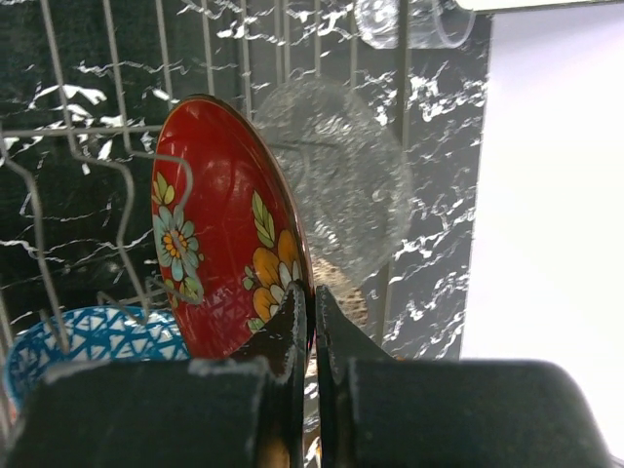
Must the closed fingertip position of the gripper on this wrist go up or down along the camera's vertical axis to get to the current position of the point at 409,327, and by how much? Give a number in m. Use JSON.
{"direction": "down", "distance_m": 0.125}

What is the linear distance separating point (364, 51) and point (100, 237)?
312mm

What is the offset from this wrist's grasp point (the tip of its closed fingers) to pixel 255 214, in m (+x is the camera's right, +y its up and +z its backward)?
(-0.024, 0.030, -0.017)

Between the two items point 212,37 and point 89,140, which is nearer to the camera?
point 89,140

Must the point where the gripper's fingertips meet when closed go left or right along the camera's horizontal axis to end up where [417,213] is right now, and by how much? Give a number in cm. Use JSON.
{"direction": "right", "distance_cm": 15.1}

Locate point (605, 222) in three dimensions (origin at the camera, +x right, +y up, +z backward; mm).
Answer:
(457, 24, -595)

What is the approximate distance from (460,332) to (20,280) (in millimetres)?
789

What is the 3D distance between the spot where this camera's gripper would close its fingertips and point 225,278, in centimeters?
6.2

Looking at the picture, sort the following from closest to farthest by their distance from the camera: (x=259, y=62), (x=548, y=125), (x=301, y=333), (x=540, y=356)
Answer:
(x=301, y=333) < (x=259, y=62) < (x=548, y=125) < (x=540, y=356)

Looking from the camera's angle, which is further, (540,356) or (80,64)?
(540,356)

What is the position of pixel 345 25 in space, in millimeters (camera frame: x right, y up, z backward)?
(29, 208, -371)

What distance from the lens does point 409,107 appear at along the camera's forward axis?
485 millimetres

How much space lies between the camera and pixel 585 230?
617 millimetres

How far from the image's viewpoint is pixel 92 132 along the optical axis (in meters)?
0.233

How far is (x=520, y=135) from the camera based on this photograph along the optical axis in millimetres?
641

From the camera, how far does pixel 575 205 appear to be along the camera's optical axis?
0.616 metres

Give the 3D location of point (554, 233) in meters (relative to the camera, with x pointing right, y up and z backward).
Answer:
(0.410, 0.008, -0.651)

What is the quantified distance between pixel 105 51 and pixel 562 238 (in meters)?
0.697

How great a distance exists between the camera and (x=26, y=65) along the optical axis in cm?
20.4

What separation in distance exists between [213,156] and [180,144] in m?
0.024

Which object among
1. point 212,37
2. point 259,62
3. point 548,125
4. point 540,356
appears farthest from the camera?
point 540,356

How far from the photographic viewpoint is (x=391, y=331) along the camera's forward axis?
58.0 centimetres

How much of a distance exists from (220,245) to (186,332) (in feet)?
0.223

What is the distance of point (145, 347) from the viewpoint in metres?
0.238

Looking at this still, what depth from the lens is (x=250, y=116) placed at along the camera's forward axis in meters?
0.315

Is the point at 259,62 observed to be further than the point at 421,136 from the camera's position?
No

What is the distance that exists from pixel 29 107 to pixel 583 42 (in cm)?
67.9
